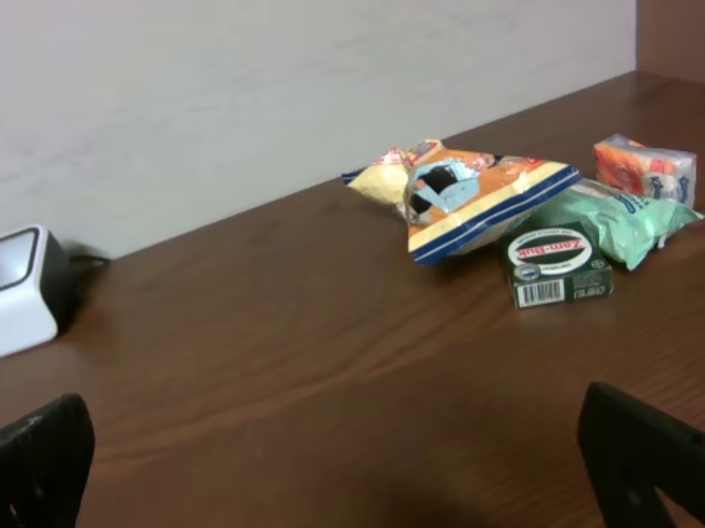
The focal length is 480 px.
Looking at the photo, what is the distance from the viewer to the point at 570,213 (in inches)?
14.67

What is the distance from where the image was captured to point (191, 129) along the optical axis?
0.539 metres

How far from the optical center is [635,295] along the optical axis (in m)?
0.332

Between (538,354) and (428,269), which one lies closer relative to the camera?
(538,354)

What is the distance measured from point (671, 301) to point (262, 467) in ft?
0.930

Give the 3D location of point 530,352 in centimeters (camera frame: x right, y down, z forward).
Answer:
(11.5, 5.7, 31.3)

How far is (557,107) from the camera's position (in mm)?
622

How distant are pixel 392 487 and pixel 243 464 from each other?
0.317ft

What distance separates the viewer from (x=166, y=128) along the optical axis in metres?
0.531

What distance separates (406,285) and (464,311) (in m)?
0.061

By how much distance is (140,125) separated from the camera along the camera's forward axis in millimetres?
522

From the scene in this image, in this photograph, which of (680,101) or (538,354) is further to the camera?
(680,101)

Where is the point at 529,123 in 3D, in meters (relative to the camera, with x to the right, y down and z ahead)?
(0.220, -0.175, 0.602)

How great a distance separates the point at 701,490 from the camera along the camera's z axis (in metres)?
0.069

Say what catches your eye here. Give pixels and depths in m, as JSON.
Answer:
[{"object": "white box", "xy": [11, 291], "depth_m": 0.439}]

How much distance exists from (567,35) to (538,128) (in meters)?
0.132

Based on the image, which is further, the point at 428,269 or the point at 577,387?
the point at 428,269

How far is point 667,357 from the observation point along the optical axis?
286 mm
